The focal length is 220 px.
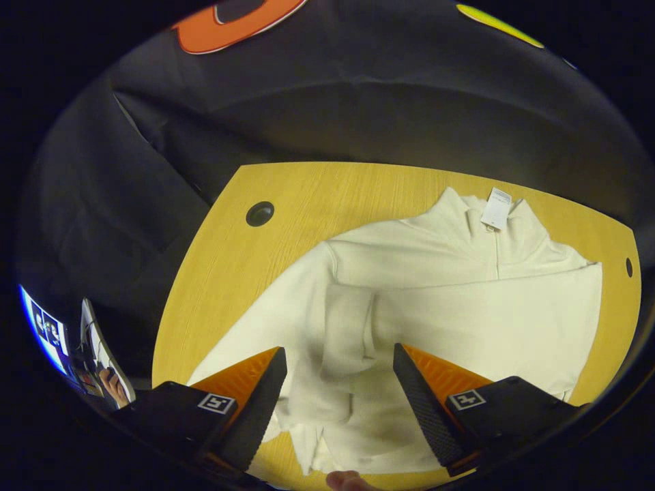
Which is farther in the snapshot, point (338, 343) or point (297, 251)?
point (297, 251)

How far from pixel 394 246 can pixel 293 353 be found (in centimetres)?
19.4

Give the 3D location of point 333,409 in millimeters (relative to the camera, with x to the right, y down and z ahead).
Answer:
(3, 187, 160)

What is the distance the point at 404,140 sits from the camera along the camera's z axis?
0.973 ft

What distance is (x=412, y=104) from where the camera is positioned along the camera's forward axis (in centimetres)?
22.7

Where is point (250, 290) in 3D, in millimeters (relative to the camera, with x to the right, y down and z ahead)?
(-114, 74, 301)

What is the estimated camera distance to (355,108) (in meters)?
0.26

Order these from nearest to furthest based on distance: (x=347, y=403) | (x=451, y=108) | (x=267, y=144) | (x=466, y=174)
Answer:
(x=347, y=403), (x=451, y=108), (x=466, y=174), (x=267, y=144)

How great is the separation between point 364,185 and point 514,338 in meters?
0.34

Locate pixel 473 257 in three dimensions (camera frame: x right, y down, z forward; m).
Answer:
(0.186, 0.016, 0.232)

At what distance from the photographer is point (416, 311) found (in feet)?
0.71

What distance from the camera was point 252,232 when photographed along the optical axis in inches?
14.06

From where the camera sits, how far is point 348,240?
28.5 centimetres

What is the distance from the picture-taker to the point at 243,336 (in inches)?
10.07

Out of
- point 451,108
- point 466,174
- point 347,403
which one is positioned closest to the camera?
point 347,403

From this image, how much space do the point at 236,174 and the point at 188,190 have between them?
0.773 feet

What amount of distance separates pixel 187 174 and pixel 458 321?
0.76 m

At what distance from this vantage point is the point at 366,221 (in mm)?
312

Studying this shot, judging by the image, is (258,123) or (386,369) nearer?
(386,369)

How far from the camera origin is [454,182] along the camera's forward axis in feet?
1.01

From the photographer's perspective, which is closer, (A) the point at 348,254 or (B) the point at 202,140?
(A) the point at 348,254

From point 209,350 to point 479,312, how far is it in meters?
0.38

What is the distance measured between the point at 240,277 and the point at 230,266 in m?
0.03
